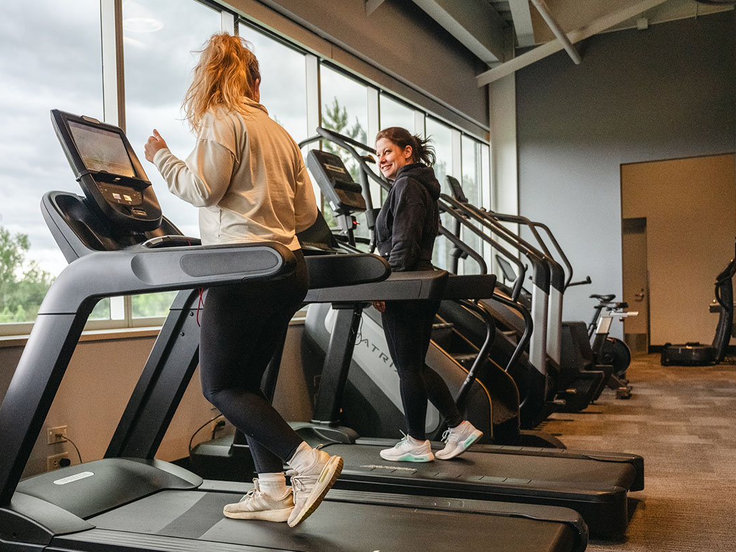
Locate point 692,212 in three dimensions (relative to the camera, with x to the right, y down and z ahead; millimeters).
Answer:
(4716, -918, 10567)

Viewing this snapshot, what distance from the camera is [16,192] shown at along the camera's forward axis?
10.3ft

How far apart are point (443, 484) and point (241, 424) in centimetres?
109

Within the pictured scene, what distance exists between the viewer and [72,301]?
7.11 ft

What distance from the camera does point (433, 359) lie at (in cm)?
379

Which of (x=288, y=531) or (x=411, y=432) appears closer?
(x=288, y=531)

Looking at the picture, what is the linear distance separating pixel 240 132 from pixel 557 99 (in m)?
7.90

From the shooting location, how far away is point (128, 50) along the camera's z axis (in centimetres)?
379

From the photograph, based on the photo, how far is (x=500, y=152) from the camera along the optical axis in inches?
373

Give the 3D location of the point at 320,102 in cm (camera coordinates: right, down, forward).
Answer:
(-36, -133, 549)

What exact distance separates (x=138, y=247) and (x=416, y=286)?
3.30 ft

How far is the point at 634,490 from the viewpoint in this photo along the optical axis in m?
3.03

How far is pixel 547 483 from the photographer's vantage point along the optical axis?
273 centimetres

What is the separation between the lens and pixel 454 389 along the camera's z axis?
367cm

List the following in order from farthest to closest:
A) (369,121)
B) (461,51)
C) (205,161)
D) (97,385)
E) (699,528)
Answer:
1. (461,51)
2. (369,121)
3. (97,385)
4. (699,528)
5. (205,161)

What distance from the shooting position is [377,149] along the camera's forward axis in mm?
3224

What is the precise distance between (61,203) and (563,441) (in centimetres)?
328

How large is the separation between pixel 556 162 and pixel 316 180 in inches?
229

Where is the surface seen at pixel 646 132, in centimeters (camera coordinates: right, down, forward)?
(335, -173, 872)

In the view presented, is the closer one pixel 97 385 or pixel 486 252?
pixel 97 385

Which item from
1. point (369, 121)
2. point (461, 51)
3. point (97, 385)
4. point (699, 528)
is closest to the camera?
point (699, 528)

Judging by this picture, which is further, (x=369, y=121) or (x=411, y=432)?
(x=369, y=121)

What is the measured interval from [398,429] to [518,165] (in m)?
6.18
